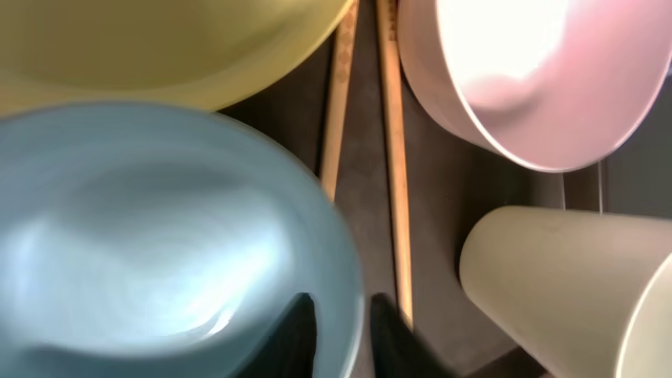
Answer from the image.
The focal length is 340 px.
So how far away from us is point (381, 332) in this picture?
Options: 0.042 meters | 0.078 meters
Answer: 0.078 meters
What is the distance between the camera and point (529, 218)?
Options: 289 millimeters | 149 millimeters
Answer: 149 millimeters
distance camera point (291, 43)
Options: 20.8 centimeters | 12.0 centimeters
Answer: 12.0 centimeters
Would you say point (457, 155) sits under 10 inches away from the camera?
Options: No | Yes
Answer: Yes
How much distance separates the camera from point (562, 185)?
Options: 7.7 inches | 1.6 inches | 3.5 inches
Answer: 7.7 inches
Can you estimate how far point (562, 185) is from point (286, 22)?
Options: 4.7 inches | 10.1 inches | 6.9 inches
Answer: 6.9 inches
